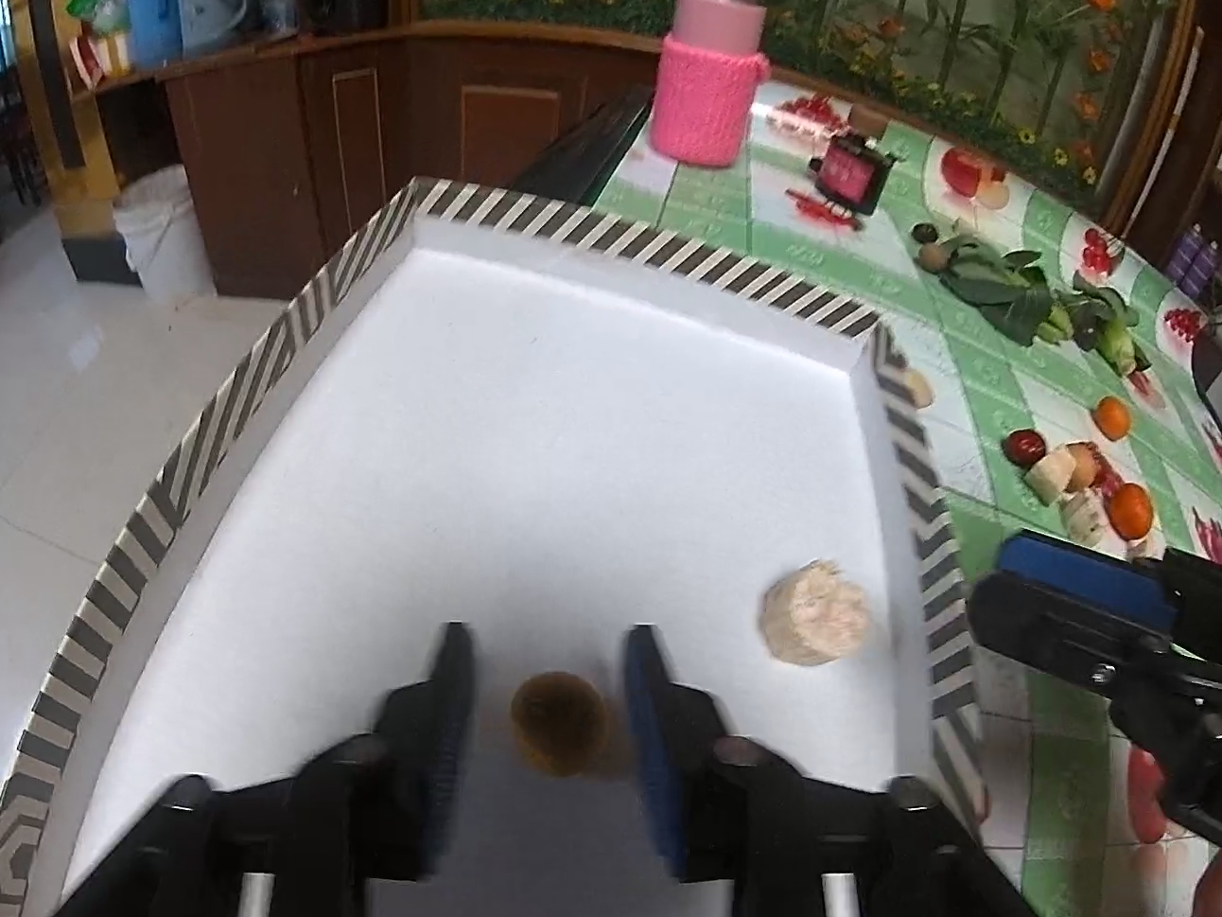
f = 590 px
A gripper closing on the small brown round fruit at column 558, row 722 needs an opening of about 2 cm.
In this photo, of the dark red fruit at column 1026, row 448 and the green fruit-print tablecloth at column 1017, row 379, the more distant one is the green fruit-print tablecloth.
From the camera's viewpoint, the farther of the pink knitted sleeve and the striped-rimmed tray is the pink knitted sleeve.
